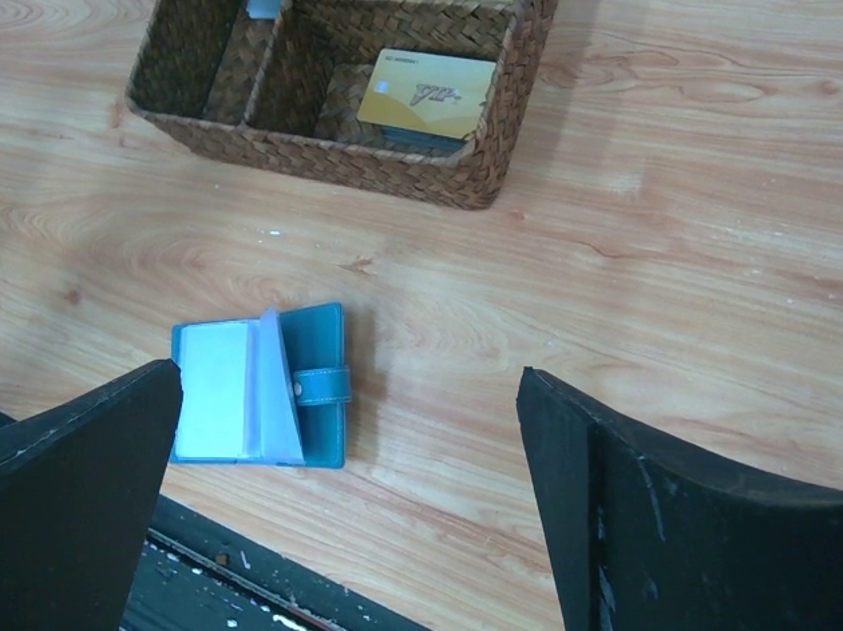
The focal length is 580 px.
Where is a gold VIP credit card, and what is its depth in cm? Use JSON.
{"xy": [427, 88], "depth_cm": 37.7}
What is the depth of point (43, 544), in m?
0.088
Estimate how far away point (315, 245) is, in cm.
41.7
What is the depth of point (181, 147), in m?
0.478
